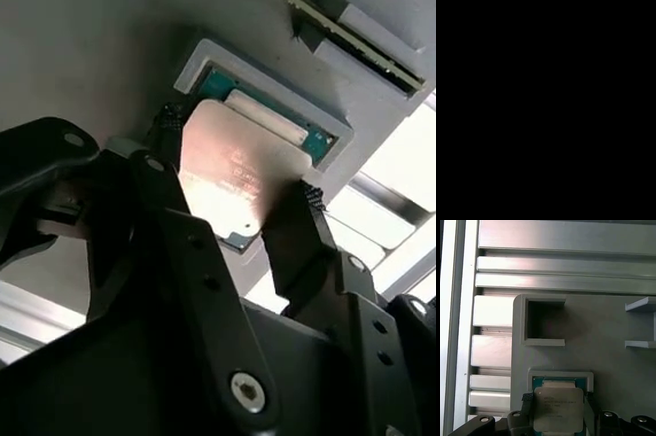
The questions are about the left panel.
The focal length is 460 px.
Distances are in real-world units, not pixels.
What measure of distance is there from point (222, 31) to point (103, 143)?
0.183 feet

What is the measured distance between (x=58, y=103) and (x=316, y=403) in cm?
12.2

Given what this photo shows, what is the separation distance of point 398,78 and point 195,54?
57 mm

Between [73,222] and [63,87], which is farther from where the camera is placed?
[63,87]

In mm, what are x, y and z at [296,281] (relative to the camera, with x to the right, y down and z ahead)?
(22, 18, 132)

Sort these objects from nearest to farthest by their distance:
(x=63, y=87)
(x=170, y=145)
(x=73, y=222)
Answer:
(x=73, y=222) → (x=170, y=145) → (x=63, y=87)

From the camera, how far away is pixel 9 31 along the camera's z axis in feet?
0.444

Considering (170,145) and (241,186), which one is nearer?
(170,145)

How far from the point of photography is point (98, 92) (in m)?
0.147

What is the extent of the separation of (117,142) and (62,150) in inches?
0.88

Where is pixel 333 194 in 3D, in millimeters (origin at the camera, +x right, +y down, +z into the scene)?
(43, -9, 172)

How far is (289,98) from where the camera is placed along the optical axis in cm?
13.8

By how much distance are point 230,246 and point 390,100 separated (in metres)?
0.071

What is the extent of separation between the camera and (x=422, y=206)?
187 mm

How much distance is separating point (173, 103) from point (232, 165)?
2.8cm

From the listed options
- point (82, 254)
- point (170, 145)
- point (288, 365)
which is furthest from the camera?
point (82, 254)

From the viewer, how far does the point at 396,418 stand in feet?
0.240

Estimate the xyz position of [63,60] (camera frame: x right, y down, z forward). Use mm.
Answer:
(-49, -50, 141)

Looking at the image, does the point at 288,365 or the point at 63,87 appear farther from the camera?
the point at 63,87

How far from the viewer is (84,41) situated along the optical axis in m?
0.138

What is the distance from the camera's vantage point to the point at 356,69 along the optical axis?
123 mm

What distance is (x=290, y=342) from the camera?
0.282ft

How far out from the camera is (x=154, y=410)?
6.4 cm
